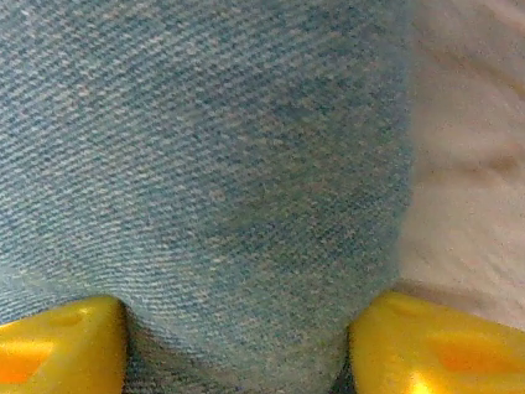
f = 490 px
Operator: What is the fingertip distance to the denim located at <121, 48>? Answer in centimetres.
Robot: Around 5.7cm.
